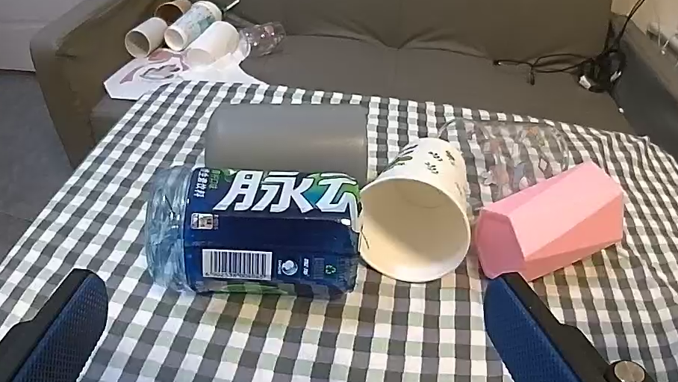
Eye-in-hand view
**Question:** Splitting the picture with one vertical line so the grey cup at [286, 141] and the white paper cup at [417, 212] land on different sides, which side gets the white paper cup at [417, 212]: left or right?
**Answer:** right

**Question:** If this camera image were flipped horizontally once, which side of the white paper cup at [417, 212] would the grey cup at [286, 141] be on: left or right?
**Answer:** right

